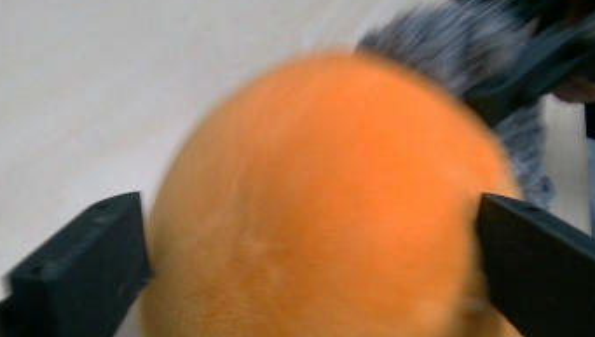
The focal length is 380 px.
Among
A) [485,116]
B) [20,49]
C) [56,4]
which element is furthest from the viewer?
[56,4]

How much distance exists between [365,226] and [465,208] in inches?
0.97

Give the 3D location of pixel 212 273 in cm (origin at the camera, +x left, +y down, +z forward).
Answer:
(2.1, 2.6, 9.2)

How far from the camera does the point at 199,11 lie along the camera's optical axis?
0.935 ft

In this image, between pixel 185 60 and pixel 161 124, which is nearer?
pixel 161 124

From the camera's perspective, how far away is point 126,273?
0.08 m

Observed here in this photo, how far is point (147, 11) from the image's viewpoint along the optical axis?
10.55 inches

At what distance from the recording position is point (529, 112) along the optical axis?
15.0cm

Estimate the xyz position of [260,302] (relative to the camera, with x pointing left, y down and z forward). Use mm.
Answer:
(9, 31, 86)

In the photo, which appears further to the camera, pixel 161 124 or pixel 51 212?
pixel 161 124

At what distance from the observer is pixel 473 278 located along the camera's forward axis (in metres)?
0.09

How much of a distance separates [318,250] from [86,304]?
0.06 meters

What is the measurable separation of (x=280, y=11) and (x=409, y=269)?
0.27 metres

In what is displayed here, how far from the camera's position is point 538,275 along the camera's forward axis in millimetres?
78

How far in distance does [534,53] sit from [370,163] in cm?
7.2

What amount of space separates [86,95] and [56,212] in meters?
0.08

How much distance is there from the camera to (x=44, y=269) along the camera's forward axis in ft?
0.19

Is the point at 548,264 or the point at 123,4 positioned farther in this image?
the point at 123,4

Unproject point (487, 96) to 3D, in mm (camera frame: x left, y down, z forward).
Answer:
(-62, -23, 130)

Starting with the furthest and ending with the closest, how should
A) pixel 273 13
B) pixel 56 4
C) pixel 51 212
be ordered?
pixel 273 13 > pixel 56 4 > pixel 51 212

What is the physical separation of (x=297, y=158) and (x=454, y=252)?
4.7cm

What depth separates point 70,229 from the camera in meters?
0.07

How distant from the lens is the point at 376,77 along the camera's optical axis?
121 millimetres
